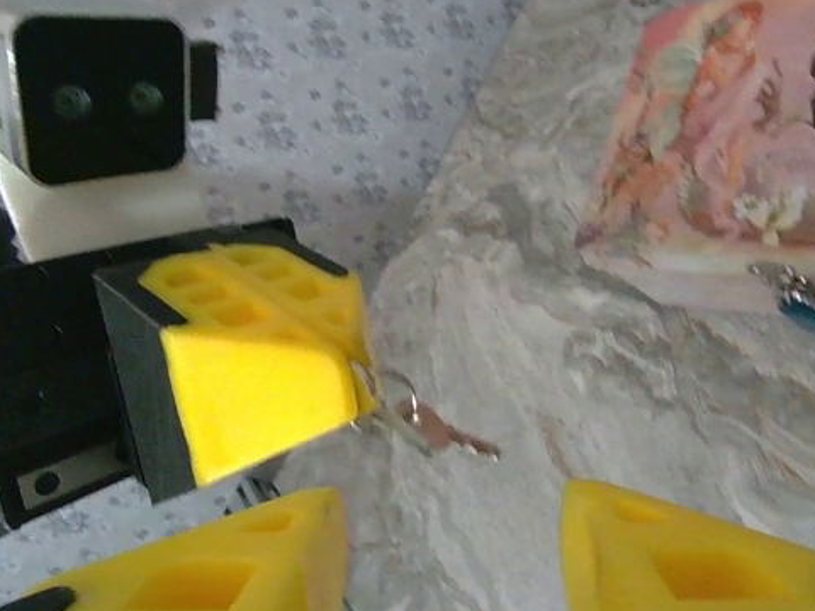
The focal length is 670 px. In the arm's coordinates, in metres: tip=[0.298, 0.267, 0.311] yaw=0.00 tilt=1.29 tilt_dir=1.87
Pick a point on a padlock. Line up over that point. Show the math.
Padlock: at (812, 306)
Where the gripper would land: below the picture
Error right in the picture ≈ 0.007 m
Error up in the picture ≈ 0.162 m
Picture right, in the arm's axes = (cos(yaw), sin(yaw)) = (cos(0.00), sin(0.00)) = (1.000, 0.000)
Picture up, in the arm's axes = (-sin(yaw), cos(yaw)) = (0.000, 1.000)
Move = error right × picture right + error up × picture up = 0.007 × (1.000, 0.000) + 0.162 × (0.000, 1.000) = (0.007, 0.162) m
Target = tip + move = (0.298, 0.267) + (0.007, 0.162) = (0.305, 0.429) m
Length of the move = √(0.007² + 0.162²) = 0.162 m
Lined up to begin with (within 0.02 m)? 0.162 ≥ 0.02, so no
